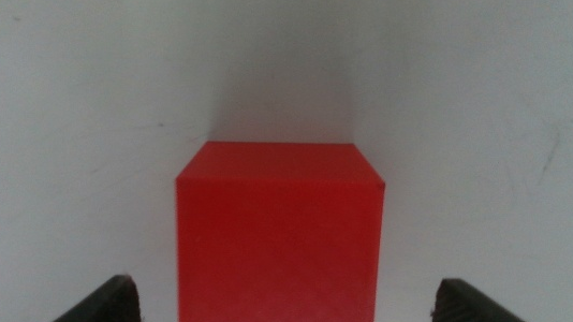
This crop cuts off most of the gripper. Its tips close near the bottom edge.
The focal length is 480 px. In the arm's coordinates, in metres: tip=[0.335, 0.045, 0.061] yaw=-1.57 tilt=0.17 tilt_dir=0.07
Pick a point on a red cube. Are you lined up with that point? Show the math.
Red cube: at (280, 253)
Going straight down, the gripper lands at: (281, 316)
Offset right in the picture ≈ -0.001 m
Offset up in the picture ≈ 0.019 m
Picture right, in the arm's axes = (cos(yaw), sin(yaw)) = (cos(-1.57), sin(-1.57)) = (0.001, -1.000)
Picture up, in the arm's axes = (-sin(yaw), cos(yaw)) = (1.000, 0.001)
Move = offset right · picture right + offset up · picture up = -0.001 · (0.001, -1.000) + 0.019 · (1.000, 0.001) = (0.019, 0.001) m
Goal = tip + move = (0.335, 0.045) + (0.019, 0.001) = (0.354, 0.046) m
Length of the move = √(0.019² + 0.001²) = 0.019 m
Lined up (within 0.02 m)? 0.019 < 0.02, so yes
